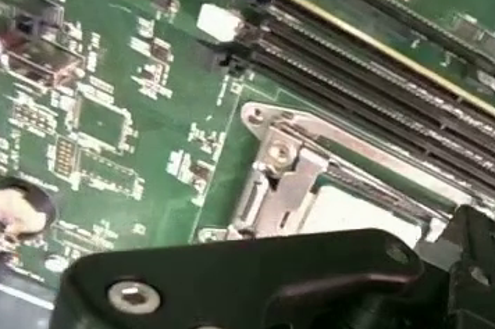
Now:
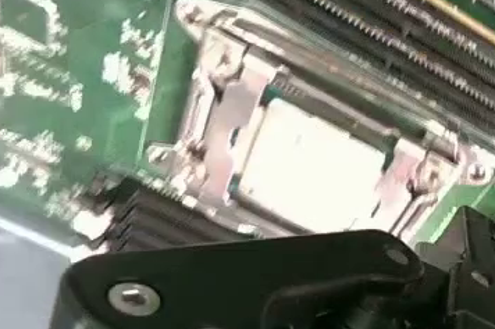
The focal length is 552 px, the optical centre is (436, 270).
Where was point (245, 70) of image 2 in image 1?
[300, 161]
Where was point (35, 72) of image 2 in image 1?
[103, 169]
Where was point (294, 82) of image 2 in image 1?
[343, 170]
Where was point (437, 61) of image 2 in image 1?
[468, 148]
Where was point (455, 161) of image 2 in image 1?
hidden
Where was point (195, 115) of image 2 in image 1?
[249, 202]
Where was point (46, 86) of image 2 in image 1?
[110, 181]
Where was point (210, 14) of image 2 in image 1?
[270, 116]
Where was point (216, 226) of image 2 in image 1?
hidden
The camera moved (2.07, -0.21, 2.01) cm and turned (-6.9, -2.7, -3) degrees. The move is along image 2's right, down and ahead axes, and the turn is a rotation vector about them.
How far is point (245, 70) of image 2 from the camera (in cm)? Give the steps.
In image 1: (300, 161)
Lens distortion: small
Corrected for the turn = (300, 161) rotated by (6.9, 2.7, 3) degrees = (331, 85)
Parallax in x = 331 - 245 = 86 px
Pixels from centre = 331 - 436 = -105 px
Depth = (focal length * move right - pixels from centre * move ahead) / parallax = (552 * 2.07 - (-105) * 2.01) / 86 = (1142.64 - (-211.05)) / 86 = 1353.69 / 86 = 15.7 cm
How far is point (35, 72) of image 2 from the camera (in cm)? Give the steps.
In image 1: (103, 169)
Lens distortion: too large to triangulate
Depth ~ 17.3 cm
